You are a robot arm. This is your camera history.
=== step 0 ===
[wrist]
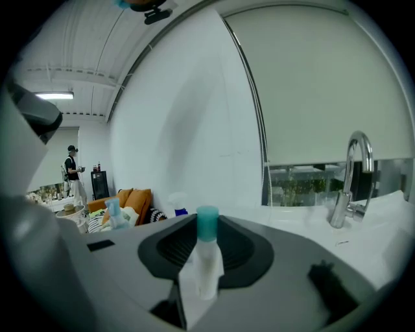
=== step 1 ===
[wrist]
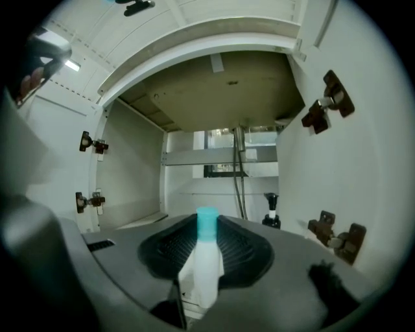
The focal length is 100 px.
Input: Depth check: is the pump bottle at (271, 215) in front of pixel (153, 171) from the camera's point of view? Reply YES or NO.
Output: YES.
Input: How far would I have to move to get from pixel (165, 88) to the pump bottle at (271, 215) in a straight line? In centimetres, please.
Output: 34.1 cm.
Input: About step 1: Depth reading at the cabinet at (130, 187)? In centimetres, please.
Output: 35.7 cm.
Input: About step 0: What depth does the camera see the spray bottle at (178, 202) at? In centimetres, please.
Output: 17.4 cm.
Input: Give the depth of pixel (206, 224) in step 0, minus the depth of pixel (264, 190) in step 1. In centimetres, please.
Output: -37.5 cm.
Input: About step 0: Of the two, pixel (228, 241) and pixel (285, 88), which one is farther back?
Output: Pixel (285, 88).
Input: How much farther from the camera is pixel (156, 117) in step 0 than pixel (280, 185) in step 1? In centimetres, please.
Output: 33.0 cm.
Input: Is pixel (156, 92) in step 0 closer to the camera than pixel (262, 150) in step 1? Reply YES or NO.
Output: NO.
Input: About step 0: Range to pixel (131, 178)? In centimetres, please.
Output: 92.5 cm.
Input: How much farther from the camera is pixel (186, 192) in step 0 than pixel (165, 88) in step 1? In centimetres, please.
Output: 28.4 cm.
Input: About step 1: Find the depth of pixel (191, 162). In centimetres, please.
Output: 54.6 cm.
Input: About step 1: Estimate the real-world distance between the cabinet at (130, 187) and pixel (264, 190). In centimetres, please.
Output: 65.6 cm.
